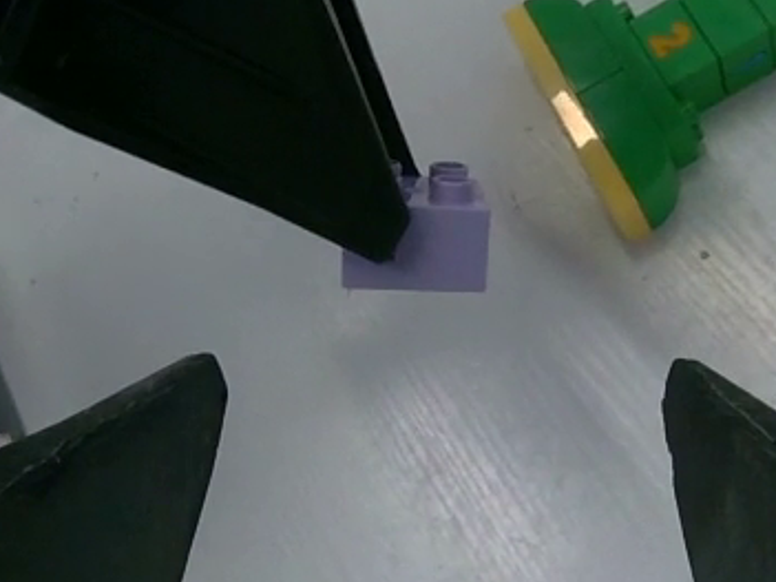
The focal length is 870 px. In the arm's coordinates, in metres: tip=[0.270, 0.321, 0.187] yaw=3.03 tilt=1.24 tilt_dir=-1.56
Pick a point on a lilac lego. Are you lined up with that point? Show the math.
Lilac lego: pixel (441, 257)
Going straight down, the gripper lands at: (627, 480)
Gap right in the image ≈ -0.011 m
Gap up in the image ≈ 0.032 m
Image right, in the arm's axes = (cos(yaw), sin(yaw)) = (cos(3.03), sin(3.03)) = (-0.994, 0.111)
Image up, in the arm's axes = (-sin(yaw), cos(yaw)) = (-0.111, -0.994)
Move = gap right × image right + gap up × image up = -0.011 × (-0.994, 0.111) + 0.032 × (-0.111, -0.994) = (0.007, -0.033) m
Goal = tip + move = (0.270, 0.321) + (0.007, -0.033) = (0.277, 0.288) m
Length of the move = √(0.007² + (-0.033)²) = 0.034 m
Lined up (within 0.02 m)? 0.034 ≥ 0.02, so no
